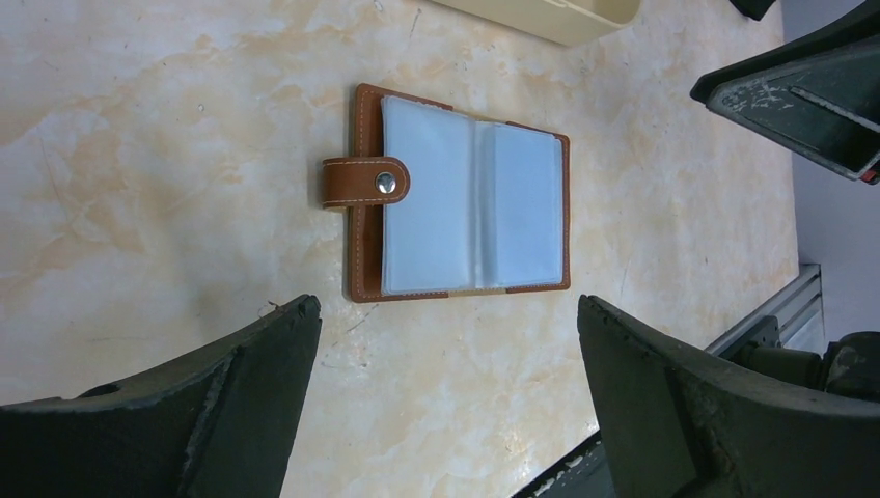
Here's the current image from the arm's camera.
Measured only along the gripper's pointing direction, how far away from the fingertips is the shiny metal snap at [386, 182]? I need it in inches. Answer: 2.9
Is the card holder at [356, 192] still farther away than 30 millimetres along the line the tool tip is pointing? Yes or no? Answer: Yes
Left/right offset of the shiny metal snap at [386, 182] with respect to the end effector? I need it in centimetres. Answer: 2.8 to the left
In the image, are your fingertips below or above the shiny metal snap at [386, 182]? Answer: Below
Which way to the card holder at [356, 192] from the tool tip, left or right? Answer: left
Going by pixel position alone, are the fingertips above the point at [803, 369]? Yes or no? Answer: Yes
